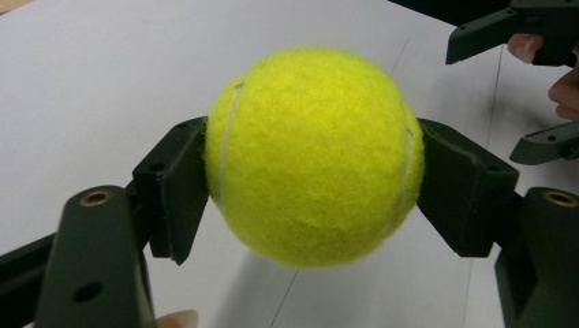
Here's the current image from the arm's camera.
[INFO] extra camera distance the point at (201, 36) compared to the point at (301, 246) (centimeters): 19
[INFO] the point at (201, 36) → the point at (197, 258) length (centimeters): 20
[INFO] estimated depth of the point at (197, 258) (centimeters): 16
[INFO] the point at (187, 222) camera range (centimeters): 8
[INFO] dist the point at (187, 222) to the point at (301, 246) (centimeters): 3
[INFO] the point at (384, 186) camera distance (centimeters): 6
